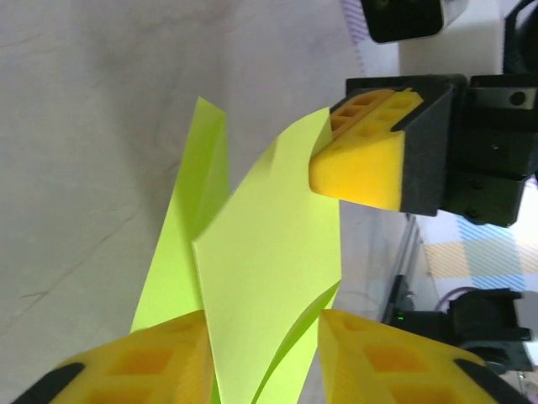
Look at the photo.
Measured from the fingertips, the paper near (267, 254) is 31mm away.
